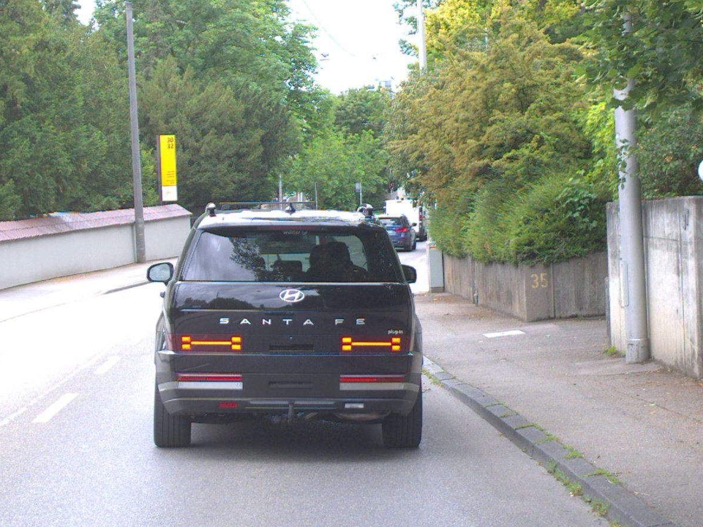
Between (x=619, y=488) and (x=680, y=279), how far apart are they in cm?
738

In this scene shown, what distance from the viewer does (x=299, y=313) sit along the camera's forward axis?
43.0 ft

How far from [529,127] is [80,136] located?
104 feet

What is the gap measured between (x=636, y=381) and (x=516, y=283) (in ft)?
40.6

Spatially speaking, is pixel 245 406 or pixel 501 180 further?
pixel 501 180

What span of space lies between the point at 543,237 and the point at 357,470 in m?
16.0

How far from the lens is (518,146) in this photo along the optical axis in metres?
30.9

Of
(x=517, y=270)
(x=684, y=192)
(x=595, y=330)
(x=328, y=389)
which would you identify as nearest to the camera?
(x=328, y=389)

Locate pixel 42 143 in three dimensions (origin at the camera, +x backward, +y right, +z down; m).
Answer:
(-59.03, -9.01, -3.50)

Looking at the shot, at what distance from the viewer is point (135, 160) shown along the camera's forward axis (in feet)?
242

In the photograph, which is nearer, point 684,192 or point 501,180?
point 684,192

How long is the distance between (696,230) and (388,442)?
5.43m

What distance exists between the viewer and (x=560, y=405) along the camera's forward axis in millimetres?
17921

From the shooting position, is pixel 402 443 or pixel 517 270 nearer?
pixel 402 443

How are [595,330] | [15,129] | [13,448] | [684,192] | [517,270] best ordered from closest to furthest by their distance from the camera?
[13,448], [684,192], [595,330], [517,270], [15,129]

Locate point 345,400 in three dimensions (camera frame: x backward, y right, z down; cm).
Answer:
(-1328, -4, 89)

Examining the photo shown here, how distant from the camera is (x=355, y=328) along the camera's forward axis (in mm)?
13195

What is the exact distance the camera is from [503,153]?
103 feet

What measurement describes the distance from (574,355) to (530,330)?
5509 millimetres

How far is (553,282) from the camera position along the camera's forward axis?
2878cm

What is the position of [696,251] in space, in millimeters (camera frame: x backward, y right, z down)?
(-18448, 3115, -106)

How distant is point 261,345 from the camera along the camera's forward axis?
13.1m

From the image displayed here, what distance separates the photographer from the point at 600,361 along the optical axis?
23267mm
